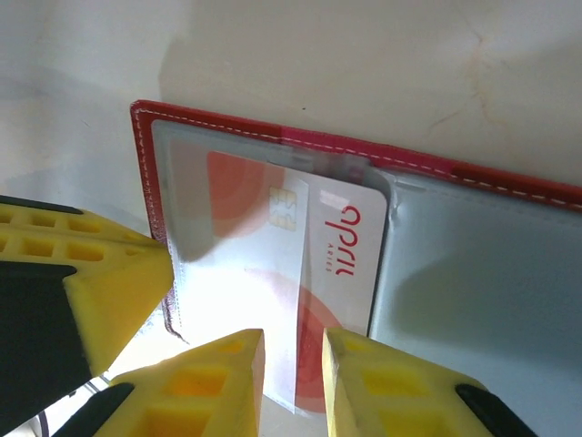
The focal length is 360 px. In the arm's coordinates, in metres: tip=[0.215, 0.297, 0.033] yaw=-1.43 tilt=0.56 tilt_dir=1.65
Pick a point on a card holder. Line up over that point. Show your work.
Card holder: at (477, 296)
Going straight down, the gripper lands at: (323, 312)
Gap right in the image ≈ 0.038 m
Gap up in the image ≈ 0.021 m
Image right, in the arm's axes = (cos(yaw), sin(yaw)) = (cos(-1.43), sin(-1.43)) = (0.140, -0.990)
Image up, in the arm's axes = (-sin(yaw), cos(yaw)) = (0.990, 0.140)
Move = gap right * image right + gap up * image up = 0.038 * (0.140, -0.990) + 0.021 * (0.990, 0.140) = (0.026, -0.035) m
New position = tip + move = (0.215, 0.297) + (0.026, -0.035) = (0.241, 0.262) m
Length of the move = sqrt(0.026^2 + (-0.035)^2) = 0.044 m
Lined up before moving (within 0.02 m)? 0.044 >= 0.02, so no
